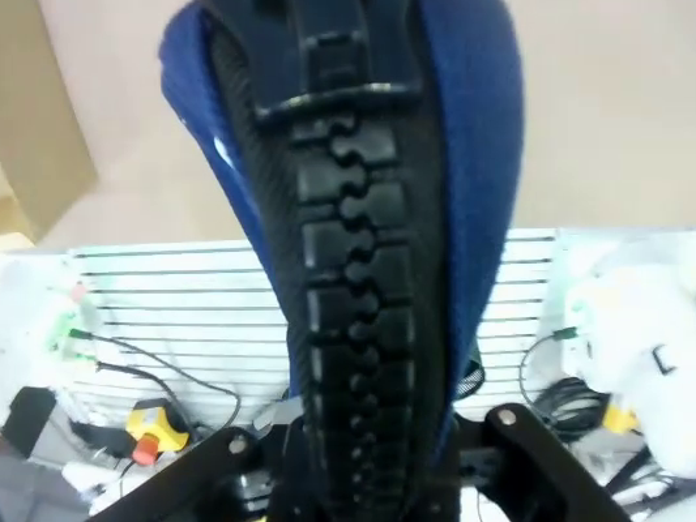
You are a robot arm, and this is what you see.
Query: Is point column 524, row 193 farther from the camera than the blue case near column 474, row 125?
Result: Yes
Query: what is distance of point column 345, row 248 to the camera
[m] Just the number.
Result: 0.061
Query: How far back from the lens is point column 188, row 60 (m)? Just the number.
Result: 0.067
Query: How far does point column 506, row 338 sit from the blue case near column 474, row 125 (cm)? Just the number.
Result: 56.0
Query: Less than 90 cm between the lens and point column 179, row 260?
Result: Yes
